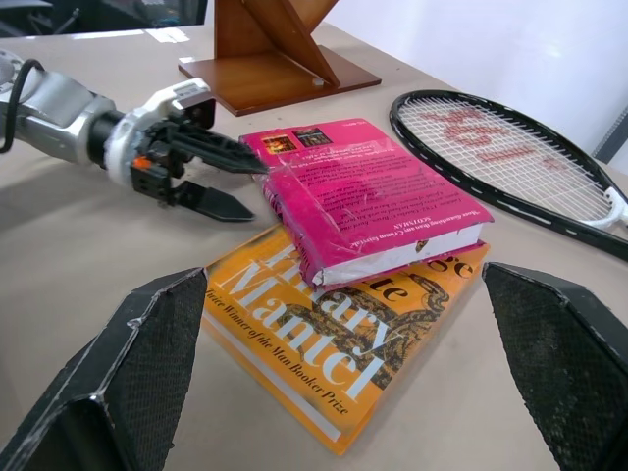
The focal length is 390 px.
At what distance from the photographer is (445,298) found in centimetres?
30.9

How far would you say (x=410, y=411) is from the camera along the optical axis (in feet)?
0.872

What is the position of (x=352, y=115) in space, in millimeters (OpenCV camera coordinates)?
(63, -178, 566)

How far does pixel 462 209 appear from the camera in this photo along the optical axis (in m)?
0.341

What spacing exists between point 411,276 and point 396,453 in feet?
0.437

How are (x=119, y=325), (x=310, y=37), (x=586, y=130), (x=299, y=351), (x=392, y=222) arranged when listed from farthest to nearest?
(x=586, y=130)
(x=310, y=37)
(x=392, y=222)
(x=299, y=351)
(x=119, y=325)

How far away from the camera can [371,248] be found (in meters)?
0.294

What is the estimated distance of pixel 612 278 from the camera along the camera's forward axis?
0.393m

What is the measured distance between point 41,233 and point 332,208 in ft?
0.799

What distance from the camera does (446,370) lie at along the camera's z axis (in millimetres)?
293

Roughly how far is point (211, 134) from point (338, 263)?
0.488 feet

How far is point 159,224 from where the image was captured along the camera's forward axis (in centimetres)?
35.1

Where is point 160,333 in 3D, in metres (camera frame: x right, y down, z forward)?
(-0.029, 0.019, 0.074)

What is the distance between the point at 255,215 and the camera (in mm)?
384

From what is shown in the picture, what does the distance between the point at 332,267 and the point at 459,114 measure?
45.4 cm

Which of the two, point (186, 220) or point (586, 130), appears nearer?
point (186, 220)

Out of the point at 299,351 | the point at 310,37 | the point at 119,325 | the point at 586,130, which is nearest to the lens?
the point at 119,325

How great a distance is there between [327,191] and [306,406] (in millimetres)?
181

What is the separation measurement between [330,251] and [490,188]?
0.839 ft

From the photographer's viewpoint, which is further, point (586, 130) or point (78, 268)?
point (586, 130)

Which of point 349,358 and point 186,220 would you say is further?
point 186,220

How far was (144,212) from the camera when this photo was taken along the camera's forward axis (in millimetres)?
357

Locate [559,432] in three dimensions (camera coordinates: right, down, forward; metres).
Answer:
(0.047, 0.036, 0.071)
